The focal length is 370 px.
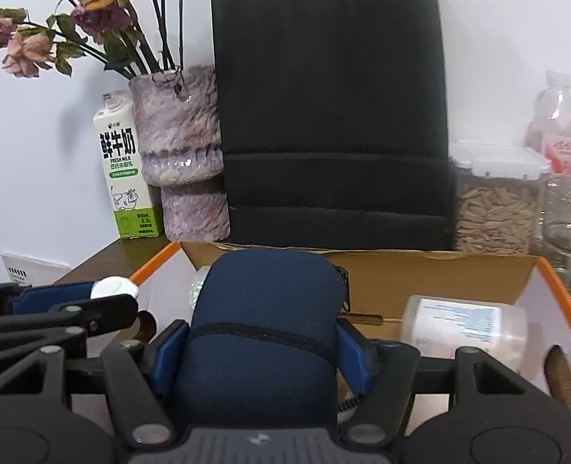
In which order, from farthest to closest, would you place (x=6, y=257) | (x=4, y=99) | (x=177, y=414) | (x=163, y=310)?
(x=6, y=257)
(x=4, y=99)
(x=163, y=310)
(x=177, y=414)

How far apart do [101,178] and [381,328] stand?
0.615 metres

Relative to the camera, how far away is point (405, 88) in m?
0.328

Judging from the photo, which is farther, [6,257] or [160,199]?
[6,257]

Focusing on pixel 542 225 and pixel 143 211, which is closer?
pixel 542 225

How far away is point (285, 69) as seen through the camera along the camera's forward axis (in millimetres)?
366

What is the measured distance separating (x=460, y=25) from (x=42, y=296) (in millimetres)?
504

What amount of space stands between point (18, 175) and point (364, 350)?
3.312 ft

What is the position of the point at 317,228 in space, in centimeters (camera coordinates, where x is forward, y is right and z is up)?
(42.0, 3.7, 0.4)

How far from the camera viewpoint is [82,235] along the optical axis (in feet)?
2.495

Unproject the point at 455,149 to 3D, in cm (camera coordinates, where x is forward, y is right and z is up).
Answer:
(38.1, 19.6, 9.5)

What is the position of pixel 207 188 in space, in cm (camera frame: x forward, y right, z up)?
(47.8, -10.4, 5.8)

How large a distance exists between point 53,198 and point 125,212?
37.9cm

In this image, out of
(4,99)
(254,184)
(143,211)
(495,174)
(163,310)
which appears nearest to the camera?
(163,310)

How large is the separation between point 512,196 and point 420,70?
0.162 m

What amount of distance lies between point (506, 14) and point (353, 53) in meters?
0.233

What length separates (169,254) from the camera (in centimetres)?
32.4

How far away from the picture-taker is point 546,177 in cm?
31.7

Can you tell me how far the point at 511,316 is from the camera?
197 mm

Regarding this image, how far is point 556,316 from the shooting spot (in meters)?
0.200

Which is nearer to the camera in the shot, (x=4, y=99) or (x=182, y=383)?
(x=182, y=383)

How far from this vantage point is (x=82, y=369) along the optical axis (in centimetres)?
8.0

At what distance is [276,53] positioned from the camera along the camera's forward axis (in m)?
0.362
